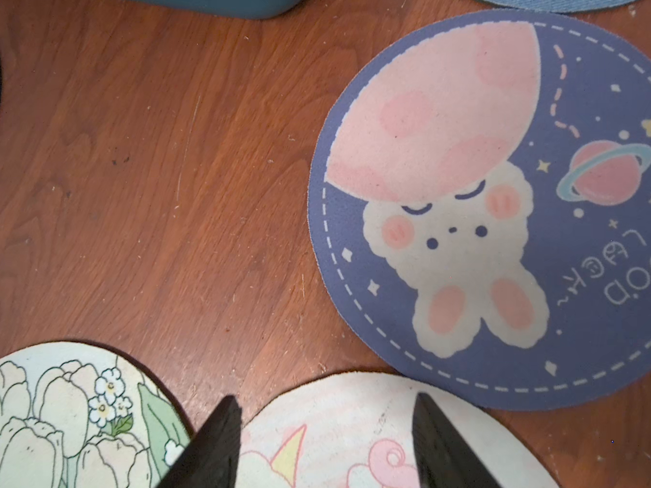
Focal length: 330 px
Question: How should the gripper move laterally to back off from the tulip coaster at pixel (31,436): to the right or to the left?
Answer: right

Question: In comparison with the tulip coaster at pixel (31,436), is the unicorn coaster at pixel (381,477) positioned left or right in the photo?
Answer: right

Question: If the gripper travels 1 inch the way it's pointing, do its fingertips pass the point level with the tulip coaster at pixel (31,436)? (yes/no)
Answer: No

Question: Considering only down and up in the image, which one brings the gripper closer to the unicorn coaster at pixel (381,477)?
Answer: down

